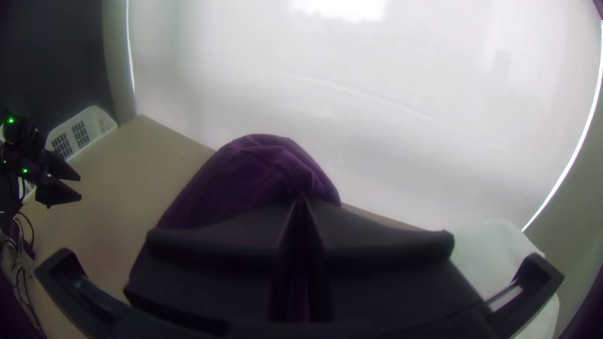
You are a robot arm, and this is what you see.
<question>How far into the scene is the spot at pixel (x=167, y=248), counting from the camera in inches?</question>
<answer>1.4 inches.</answer>
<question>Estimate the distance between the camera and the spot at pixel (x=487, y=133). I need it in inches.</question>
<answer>15.0 inches.</answer>
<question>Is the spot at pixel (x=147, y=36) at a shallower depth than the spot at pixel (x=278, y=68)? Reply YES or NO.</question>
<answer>NO.</answer>
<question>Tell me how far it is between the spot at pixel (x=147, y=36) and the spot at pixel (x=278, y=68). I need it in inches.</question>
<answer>27.0 inches.</answer>
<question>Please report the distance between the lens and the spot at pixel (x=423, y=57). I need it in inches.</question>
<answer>15.1 inches.</answer>
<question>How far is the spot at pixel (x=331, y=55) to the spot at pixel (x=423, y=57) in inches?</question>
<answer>8.3 inches.</answer>
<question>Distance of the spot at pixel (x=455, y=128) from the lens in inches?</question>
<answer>16.5 inches.</answer>
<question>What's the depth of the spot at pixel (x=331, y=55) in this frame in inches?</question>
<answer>18.3 inches.</answer>
